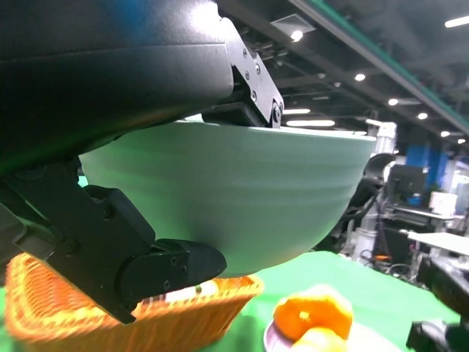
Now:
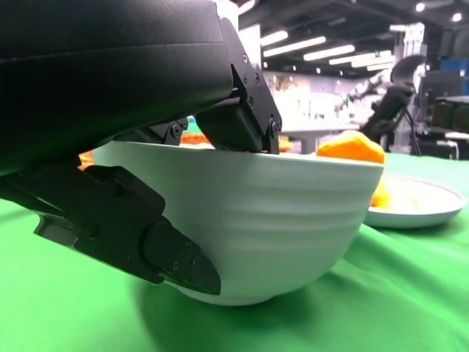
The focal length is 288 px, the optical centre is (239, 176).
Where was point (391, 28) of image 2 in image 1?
[368, 120]
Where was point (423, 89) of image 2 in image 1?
[392, 178]
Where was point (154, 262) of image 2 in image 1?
on the gripper
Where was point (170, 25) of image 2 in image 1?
moved
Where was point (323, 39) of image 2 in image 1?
[307, 110]
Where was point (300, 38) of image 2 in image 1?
[286, 107]
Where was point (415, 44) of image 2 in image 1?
[387, 140]
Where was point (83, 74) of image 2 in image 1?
on the gripper
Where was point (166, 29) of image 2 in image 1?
moved
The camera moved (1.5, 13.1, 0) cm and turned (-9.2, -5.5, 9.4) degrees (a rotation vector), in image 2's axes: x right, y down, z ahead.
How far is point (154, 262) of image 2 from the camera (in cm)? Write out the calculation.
In image 1: it moves with the camera, so can't triangulate
Estimated depth ~ 10.6 cm
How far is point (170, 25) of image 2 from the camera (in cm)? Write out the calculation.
In image 1: it moved, so can't triangulate
Estimated depth ~ 8.1 cm
